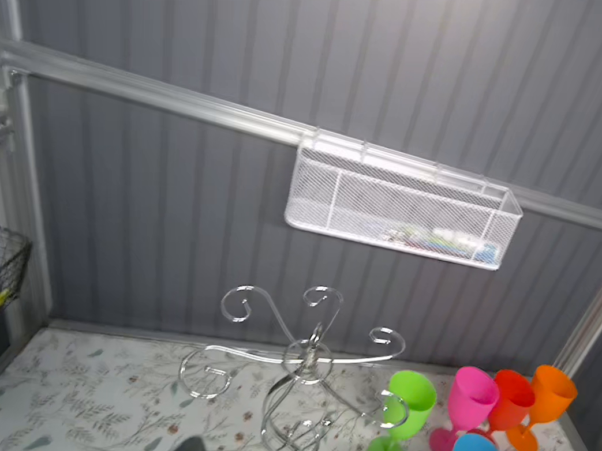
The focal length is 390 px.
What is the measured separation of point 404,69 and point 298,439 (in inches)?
24.89

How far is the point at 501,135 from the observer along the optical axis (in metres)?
0.666

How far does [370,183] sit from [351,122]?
128mm

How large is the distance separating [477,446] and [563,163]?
0.523 m

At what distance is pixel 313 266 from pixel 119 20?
0.488m

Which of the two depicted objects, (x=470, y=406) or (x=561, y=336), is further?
(x=561, y=336)

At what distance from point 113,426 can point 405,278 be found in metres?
0.566

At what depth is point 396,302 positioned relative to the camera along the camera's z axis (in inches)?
33.86

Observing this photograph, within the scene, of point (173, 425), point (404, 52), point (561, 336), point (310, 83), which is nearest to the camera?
point (404, 52)

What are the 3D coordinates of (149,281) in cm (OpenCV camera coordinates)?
(-28.2, 10.6, 87.3)

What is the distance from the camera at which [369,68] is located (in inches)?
25.34

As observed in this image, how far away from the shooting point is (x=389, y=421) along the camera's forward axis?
0.632m

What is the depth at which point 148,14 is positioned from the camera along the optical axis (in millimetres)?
654

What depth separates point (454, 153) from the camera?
2.265 ft

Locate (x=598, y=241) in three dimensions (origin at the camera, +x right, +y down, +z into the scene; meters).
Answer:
(0.671, 0.033, 0.745)

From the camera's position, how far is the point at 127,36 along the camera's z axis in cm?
67.1

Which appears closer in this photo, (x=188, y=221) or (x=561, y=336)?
(x=188, y=221)

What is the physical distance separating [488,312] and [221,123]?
688 millimetres

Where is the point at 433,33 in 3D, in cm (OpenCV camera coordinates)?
(21.7, -29.3, 60.7)

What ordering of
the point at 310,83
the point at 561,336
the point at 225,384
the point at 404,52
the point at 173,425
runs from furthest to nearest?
1. the point at 561,336
2. the point at 225,384
3. the point at 173,425
4. the point at 310,83
5. the point at 404,52

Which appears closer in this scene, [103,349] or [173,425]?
[173,425]

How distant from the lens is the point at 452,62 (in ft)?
2.041

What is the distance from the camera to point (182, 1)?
2.099 feet
